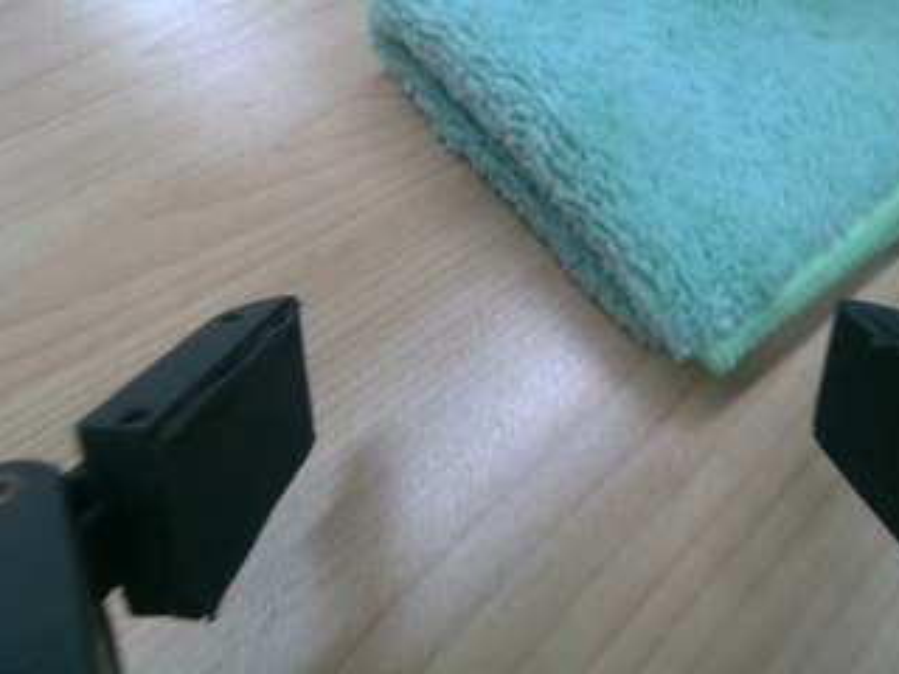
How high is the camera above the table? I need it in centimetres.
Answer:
The camera is at 11.9 cm.
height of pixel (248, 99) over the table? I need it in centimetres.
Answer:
Its height is 0.0 cm.
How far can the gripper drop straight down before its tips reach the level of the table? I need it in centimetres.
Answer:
I'd estimate 1.9 cm.
